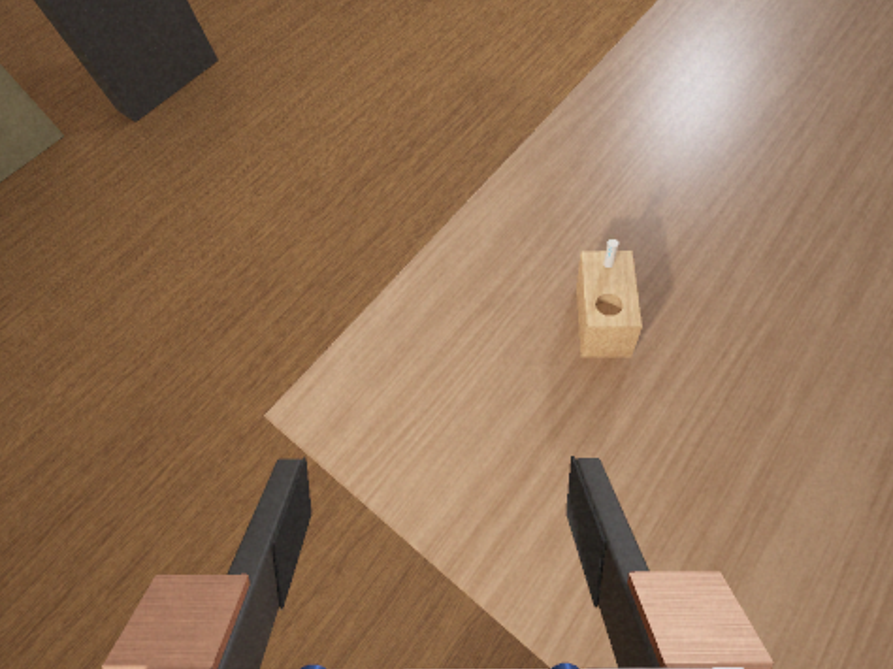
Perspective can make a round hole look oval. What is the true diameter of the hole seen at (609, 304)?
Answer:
1.8 cm
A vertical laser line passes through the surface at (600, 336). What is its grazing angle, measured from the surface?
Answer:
1 deg
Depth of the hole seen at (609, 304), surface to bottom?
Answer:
1.2 cm
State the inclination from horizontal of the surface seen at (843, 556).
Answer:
0 deg
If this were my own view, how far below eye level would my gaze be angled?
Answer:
61 deg
